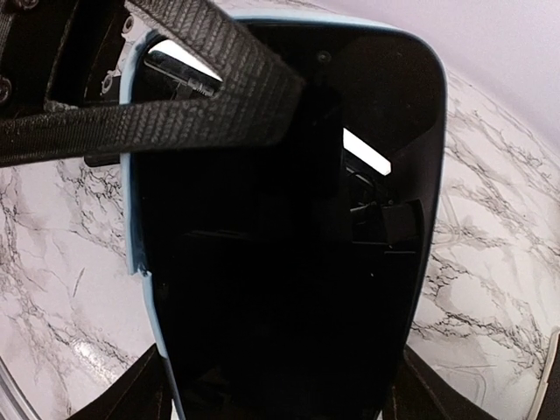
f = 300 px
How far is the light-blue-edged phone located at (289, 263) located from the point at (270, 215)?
1.3 centimetres
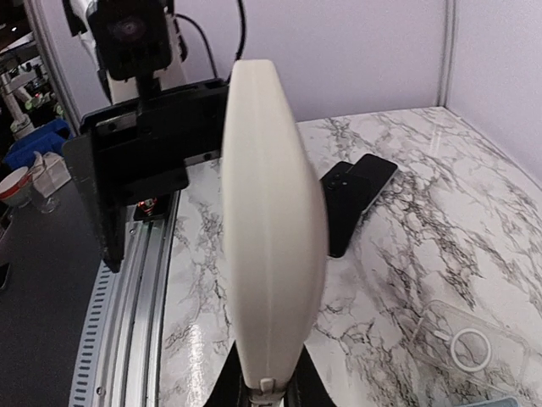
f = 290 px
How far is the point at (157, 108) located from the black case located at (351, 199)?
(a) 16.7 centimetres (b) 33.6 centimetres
b
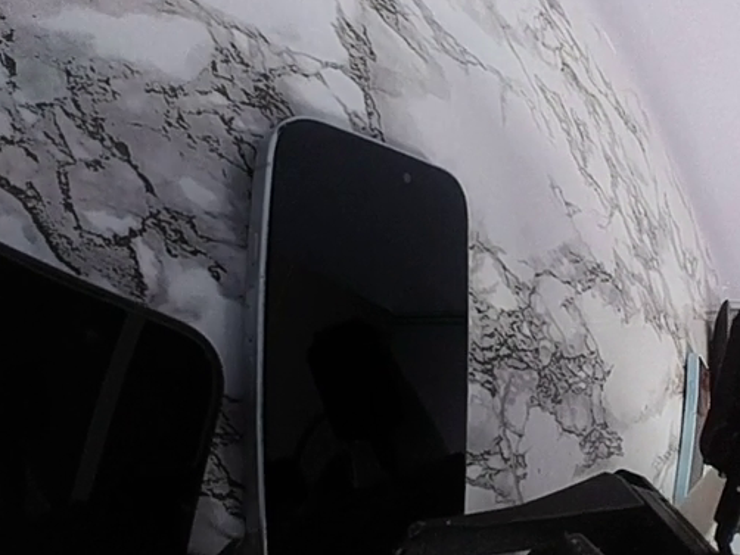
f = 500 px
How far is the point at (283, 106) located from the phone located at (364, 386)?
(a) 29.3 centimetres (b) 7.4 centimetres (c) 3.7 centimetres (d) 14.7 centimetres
b
